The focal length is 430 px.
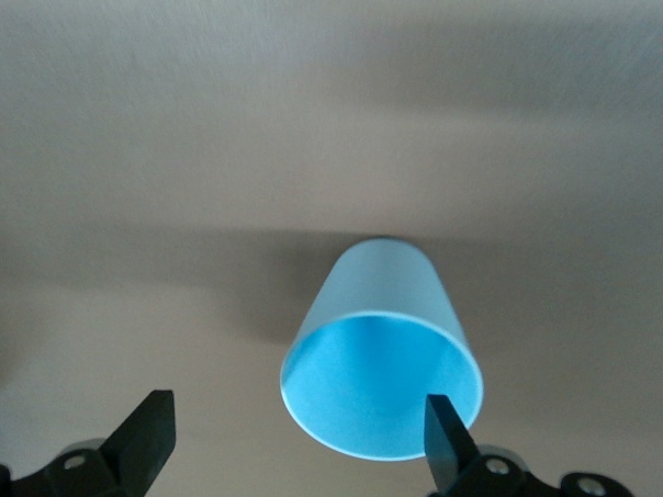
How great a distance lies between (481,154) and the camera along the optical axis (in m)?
0.196

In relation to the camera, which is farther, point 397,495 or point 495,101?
point 397,495

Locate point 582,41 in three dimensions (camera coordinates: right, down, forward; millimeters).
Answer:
(101, -84, 173)

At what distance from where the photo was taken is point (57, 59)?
19.5 cm

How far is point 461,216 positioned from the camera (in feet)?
0.691

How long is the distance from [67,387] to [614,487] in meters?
0.321

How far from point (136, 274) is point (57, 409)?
0.483 ft

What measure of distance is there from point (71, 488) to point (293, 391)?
85 mm

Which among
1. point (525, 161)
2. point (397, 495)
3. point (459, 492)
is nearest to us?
point (459, 492)

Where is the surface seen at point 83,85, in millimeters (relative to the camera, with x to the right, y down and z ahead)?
(-117, -77, 199)

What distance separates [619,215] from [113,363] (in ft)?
1.004

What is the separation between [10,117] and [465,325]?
26.0cm

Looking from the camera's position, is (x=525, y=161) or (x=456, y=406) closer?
(x=456, y=406)

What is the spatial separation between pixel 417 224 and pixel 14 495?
7.09 inches

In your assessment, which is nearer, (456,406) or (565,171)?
(456,406)

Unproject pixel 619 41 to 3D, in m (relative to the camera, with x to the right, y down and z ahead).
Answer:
(0.116, -0.083, 0.172)

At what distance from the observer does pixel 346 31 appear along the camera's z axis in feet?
0.588

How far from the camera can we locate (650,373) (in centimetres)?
24.1

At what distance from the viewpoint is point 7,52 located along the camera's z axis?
195 millimetres

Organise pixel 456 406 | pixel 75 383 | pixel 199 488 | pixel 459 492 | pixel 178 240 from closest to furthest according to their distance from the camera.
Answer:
pixel 459 492 → pixel 456 406 → pixel 178 240 → pixel 75 383 → pixel 199 488

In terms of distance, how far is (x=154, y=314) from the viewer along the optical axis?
255mm

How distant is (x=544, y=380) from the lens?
0.820 ft

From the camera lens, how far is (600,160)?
0.193 metres
